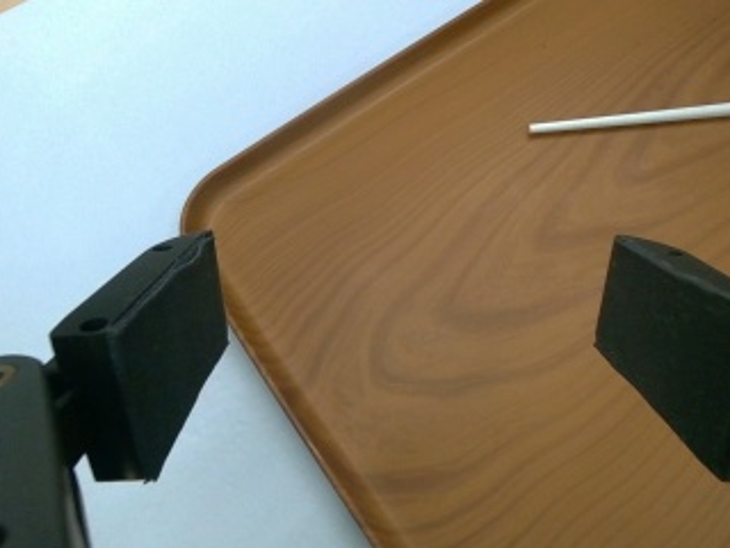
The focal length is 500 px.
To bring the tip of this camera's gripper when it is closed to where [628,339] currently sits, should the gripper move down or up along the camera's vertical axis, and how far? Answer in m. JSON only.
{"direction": "down", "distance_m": 0.017}

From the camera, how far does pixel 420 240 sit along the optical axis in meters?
0.22

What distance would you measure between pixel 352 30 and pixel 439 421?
225mm

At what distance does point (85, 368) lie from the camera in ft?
0.23

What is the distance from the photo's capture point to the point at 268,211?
24.0 cm

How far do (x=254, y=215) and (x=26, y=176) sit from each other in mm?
137

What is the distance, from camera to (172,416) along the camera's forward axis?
8.6cm

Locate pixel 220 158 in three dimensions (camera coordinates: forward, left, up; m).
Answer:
(0.261, 0.075, 0.060)

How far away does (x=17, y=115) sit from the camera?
29.2 cm

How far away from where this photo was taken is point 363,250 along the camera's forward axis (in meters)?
0.22

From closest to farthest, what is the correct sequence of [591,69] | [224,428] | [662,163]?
[224,428]
[662,163]
[591,69]

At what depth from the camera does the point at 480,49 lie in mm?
268

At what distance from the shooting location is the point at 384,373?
0.20m

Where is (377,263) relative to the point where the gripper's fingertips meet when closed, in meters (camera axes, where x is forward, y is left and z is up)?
(0.113, 0.002, 0.000)

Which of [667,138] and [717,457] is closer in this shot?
[717,457]

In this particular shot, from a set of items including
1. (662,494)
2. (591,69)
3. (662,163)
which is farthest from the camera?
(591,69)

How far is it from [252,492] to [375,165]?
154mm

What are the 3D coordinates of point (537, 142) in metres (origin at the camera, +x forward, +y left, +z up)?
(0.237, -0.083, 0.063)

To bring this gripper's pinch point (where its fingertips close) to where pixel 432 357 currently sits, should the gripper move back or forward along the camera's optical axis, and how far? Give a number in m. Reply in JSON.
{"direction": "forward", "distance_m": 0.093}

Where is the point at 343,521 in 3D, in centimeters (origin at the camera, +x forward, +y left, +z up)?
(18.0, 0.8, -9.0)

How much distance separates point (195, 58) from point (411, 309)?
20.6cm

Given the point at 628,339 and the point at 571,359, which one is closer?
the point at 628,339

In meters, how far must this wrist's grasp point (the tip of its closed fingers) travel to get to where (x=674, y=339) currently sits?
0.05

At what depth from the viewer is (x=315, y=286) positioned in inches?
8.66

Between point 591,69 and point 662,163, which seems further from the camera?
point 591,69

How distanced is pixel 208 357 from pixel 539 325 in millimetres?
143

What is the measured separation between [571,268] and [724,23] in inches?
6.71
